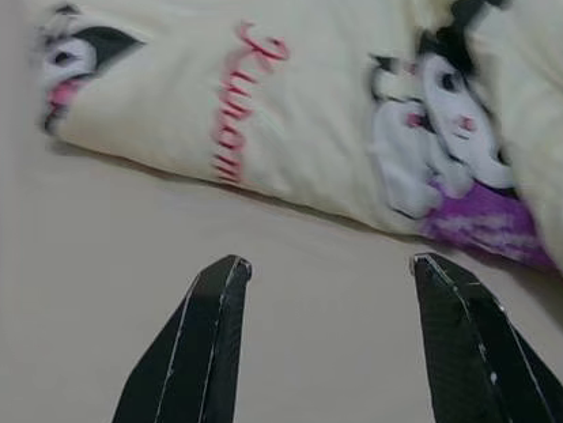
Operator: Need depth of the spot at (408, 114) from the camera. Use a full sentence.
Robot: The spot at (408, 114) sits 39.4 centimetres from the camera.
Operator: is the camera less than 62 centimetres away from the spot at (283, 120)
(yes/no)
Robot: Yes.
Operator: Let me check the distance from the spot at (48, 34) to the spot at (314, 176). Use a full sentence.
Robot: The straight-line distance between the spot at (48, 34) and the spot at (314, 176) is 31.2 centimetres.
